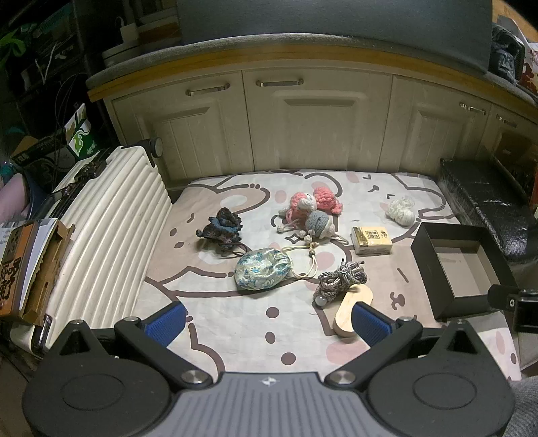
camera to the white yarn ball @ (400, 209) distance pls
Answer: The camera is 49.7 cm from the white yarn ball @ (400, 209).
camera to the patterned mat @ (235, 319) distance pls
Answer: The camera is 39.5 cm from the patterned mat @ (235, 319).
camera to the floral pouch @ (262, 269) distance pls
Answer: The camera is 42.5 cm from the floral pouch @ (262, 269).
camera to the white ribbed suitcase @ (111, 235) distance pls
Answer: The camera is 38.8 cm from the white ribbed suitcase @ (111, 235).
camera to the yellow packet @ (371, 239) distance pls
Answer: The camera is 45.6 cm from the yellow packet @ (371, 239).
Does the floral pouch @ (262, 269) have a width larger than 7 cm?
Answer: Yes.
